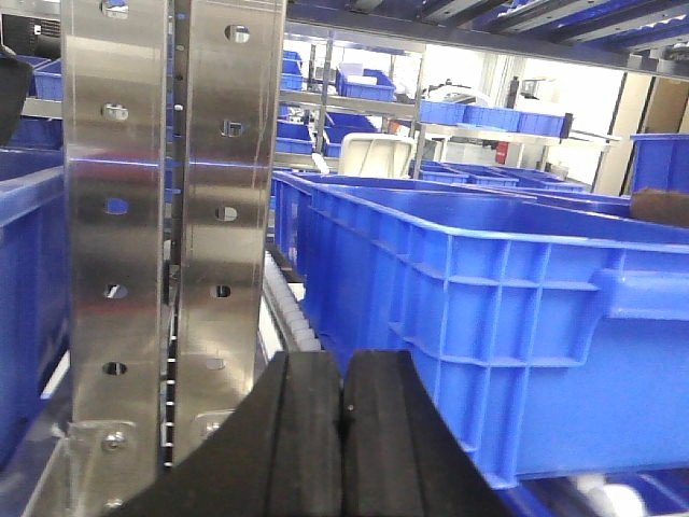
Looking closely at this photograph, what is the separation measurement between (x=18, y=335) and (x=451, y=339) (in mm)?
245

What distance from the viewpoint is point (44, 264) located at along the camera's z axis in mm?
326

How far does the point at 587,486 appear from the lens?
0.366m

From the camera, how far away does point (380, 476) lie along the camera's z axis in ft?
0.238

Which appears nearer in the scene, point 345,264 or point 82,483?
point 82,483

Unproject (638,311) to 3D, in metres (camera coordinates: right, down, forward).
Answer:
(0.179, 0.045, 0.313)

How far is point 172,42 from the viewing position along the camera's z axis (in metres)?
0.277

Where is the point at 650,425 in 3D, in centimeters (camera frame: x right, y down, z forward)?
(21.2, 12.7, 35.8)

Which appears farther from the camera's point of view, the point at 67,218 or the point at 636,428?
the point at 636,428

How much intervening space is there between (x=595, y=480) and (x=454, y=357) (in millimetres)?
150

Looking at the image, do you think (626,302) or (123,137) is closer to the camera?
(123,137)

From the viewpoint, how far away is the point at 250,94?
0.289 meters

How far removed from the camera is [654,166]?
37.22 inches

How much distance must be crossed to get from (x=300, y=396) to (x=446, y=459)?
0.027 m

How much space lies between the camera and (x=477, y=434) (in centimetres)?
32.5

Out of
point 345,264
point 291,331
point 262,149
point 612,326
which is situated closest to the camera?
point 262,149

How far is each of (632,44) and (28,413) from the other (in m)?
1.184

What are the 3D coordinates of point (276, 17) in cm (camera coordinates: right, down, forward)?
(-2.9, -11.5, 28.3)

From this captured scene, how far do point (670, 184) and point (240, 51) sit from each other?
904 mm

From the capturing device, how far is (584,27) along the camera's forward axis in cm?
100.2

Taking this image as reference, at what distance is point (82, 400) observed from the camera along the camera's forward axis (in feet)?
0.996

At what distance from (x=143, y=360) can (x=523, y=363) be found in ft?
0.729

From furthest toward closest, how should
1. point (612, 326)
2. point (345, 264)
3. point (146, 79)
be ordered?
point (345, 264) → point (612, 326) → point (146, 79)
